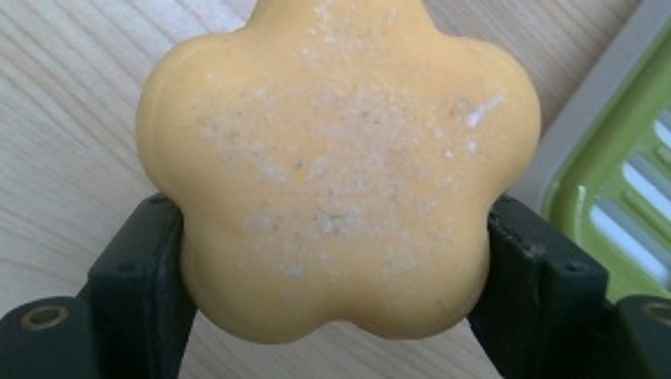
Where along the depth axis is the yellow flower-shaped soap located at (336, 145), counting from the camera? About 7.1 centimetres.
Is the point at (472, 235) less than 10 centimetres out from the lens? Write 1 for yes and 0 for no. 1
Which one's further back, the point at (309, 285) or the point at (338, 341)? That would be the point at (338, 341).
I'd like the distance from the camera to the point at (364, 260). 7.3 centimetres or so.
